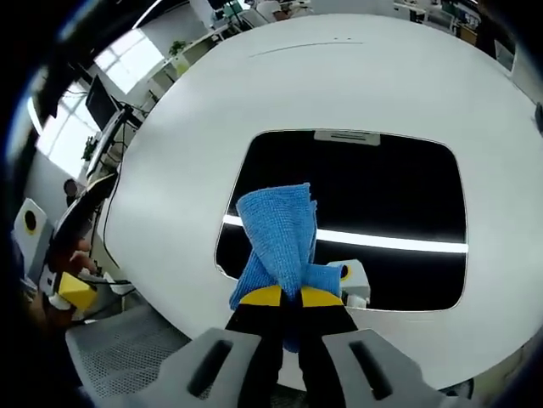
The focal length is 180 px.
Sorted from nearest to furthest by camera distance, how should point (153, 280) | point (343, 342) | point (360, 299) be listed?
point (343, 342), point (360, 299), point (153, 280)

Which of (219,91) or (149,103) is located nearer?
(219,91)

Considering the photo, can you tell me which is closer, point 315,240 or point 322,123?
point 315,240

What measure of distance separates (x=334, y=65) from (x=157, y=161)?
0.362 m

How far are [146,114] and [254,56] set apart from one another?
497.8cm

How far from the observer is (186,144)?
25.3cm

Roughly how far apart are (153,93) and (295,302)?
534.4 centimetres

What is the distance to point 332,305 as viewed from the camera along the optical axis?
0.270 feet

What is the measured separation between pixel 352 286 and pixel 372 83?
0.255 metres

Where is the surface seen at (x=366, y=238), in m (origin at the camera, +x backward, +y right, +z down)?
(-0.126, 0.067, 0.024)

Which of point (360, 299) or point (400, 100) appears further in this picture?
point (400, 100)

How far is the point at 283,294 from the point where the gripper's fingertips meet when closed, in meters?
0.033

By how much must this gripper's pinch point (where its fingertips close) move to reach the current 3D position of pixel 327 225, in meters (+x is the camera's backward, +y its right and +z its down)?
(-0.011, 0.026, -0.040)

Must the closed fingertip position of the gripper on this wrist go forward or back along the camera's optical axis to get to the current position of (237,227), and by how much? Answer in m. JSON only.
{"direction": "forward", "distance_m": 0.037}

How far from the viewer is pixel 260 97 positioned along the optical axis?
0.771 ft

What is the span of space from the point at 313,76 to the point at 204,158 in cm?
20.8

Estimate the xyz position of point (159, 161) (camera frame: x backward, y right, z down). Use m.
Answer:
(-0.268, -0.223, -0.083)

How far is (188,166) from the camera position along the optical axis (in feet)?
0.749

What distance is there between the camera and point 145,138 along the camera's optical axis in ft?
1.229

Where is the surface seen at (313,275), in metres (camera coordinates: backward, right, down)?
(-0.107, 0.021, 0.044)

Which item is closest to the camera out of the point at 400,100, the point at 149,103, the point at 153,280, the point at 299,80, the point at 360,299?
the point at 360,299

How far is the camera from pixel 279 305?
82mm

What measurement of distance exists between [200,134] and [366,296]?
0.978ft

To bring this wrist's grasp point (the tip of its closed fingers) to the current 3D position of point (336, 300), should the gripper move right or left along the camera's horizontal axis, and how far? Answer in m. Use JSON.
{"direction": "right", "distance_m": 0.020}

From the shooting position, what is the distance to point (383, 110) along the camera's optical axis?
0.164 m

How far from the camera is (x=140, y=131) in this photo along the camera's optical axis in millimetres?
465

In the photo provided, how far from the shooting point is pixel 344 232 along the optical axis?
0.133m
